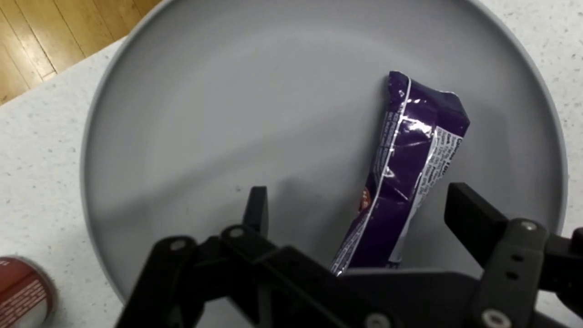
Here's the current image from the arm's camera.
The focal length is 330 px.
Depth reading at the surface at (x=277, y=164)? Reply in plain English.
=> 20 centimetres from the camera.
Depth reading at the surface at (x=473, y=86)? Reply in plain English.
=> 17 centimetres from the camera.
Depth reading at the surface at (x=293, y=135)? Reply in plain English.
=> 19 centimetres from the camera.
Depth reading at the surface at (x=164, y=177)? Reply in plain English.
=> 20 centimetres from the camera.
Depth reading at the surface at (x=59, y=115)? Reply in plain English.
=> 20 centimetres from the camera.
